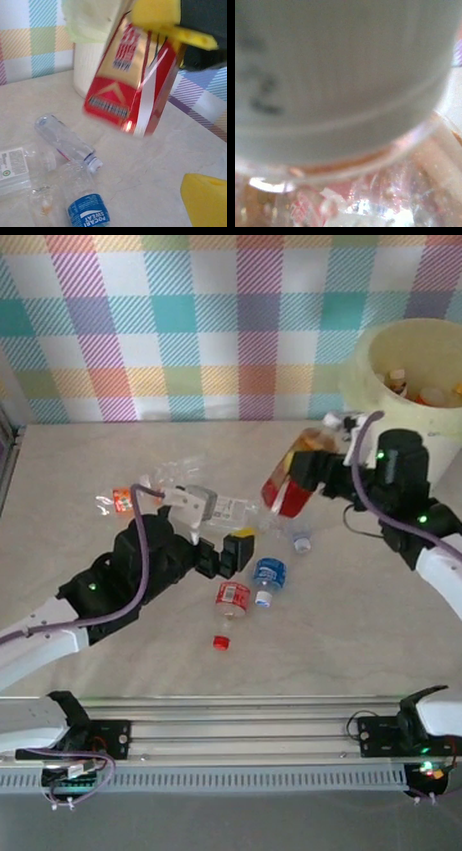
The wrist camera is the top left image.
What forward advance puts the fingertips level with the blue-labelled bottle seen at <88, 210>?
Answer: 12.7 cm
